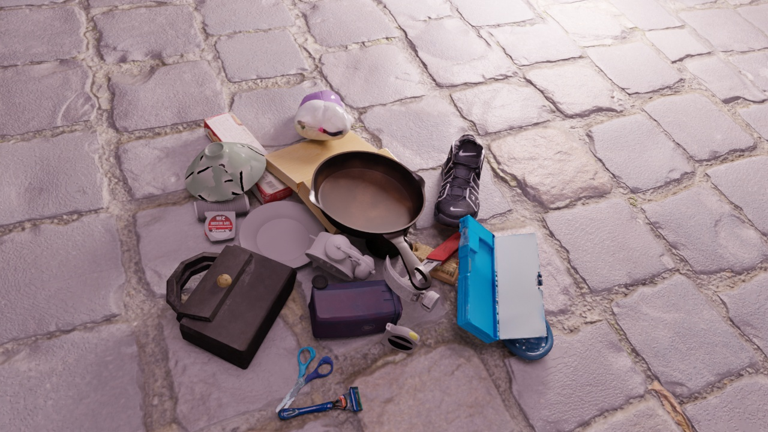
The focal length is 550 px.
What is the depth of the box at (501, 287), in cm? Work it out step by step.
Edge pixels: (484, 226), (484, 342)
True size across the line of sight ≈ 22.2 cm
Size in pixels = 342 - 226 = 116 px
Depth = focal length × true size / size in pixels = 550 × 22.2 / 116 = 105.3 cm
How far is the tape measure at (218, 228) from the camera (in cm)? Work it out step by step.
Edge pixels: (203, 226), (236, 226)
True size across the line of sight ≈ 6.5 cm
Size in pixels = 236 - 203 = 33 px
Depth = focal length × true size / size in pixels = 550 × 6.5 / 33 = 108.3 cm
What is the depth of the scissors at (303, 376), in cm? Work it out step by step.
Edge pixels: (304, 346), (279, 412)
True size across the line of sight ≈ 12.1 cm
Size in pixels = √((304 - 279)² + (412 - 346)²) = 71 px
Depth = focal length × true size / size in pixels = 550 × 12.1 / 71 = 93.7 cm
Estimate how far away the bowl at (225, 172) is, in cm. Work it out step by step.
Edge pixels: (186, 171), (265, 171)
True size across the line of sight ≈ 16.4 cm
Size in pixels = 265 - 186 = 79 px
Depth = focal length × true size / size in pixels = 550 × 16.4 / 79 = 114.2 cm
